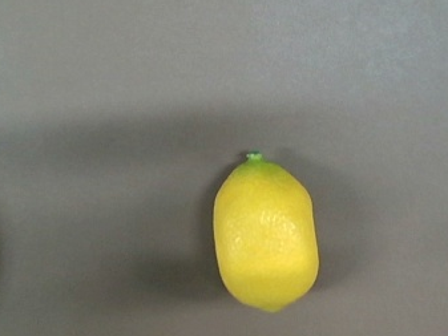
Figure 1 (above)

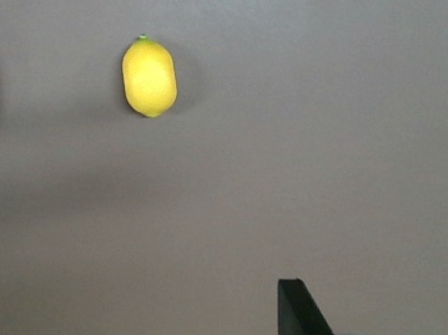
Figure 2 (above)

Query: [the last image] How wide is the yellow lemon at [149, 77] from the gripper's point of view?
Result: 5.9 centimeters.
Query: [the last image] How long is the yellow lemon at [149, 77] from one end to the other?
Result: 9.3 centimeters.
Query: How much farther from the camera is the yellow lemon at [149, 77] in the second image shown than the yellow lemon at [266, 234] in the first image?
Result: 24.9 centimeters.
